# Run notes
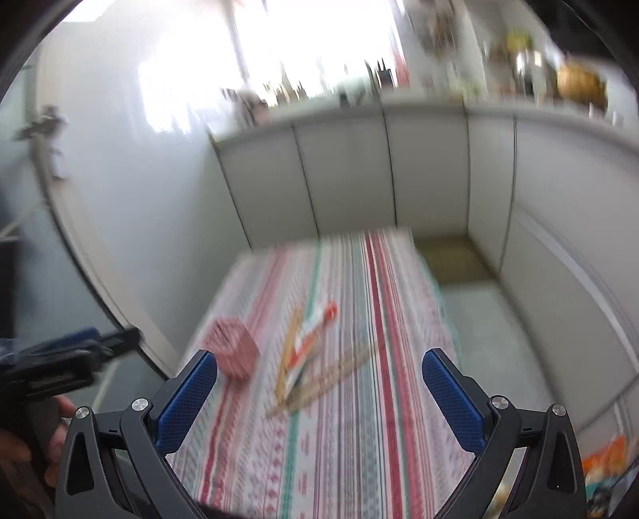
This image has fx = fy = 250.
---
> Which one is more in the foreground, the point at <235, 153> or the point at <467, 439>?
the point at <467, 439>
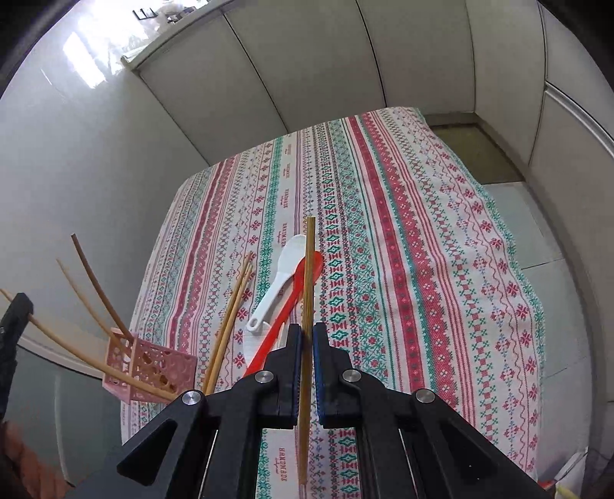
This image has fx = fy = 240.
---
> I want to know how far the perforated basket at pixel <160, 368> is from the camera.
about 8.4 inches
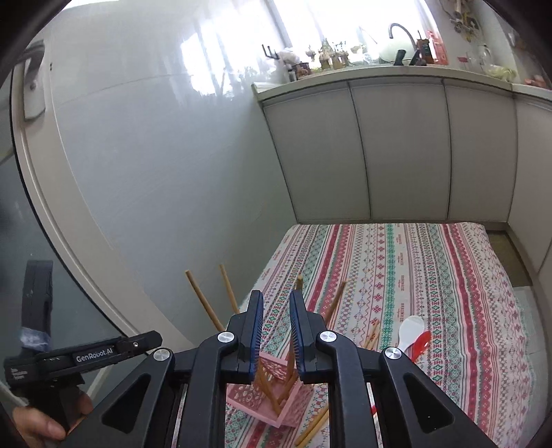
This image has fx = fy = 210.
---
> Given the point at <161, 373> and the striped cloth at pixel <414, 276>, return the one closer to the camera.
the point at <161, 373>
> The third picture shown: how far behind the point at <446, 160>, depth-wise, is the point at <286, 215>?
about 17.1 inches
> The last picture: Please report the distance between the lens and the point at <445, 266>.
about 13.9 inches
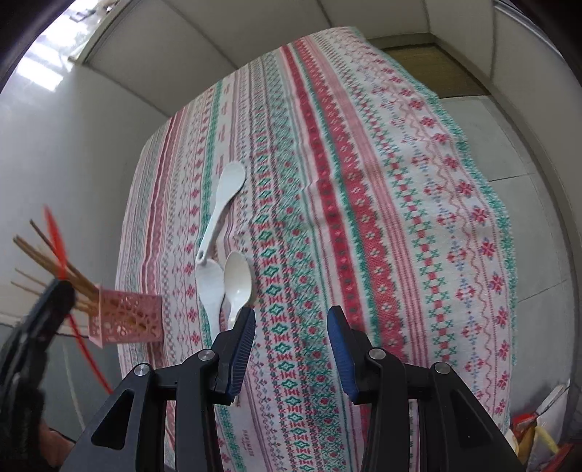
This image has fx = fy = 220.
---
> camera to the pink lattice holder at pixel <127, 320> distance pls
about 8.8 inches
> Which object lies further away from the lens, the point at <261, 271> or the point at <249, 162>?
the point at <249, 162>
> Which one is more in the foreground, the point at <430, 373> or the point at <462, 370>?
the point at <430, 373>
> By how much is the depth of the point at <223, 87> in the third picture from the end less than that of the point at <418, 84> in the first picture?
19.0 inches
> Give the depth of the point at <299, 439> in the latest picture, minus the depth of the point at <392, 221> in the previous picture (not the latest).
-30.3 inches
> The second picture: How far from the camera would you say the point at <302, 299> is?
about 10.4 inches
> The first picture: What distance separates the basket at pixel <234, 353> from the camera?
about 16.1 inches
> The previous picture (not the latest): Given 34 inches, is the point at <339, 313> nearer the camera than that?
yes
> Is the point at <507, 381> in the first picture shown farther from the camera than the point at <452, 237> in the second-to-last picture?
yes
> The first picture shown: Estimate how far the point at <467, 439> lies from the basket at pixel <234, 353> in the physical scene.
about 16.2 inches
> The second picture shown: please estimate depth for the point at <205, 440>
about 2.4 inches
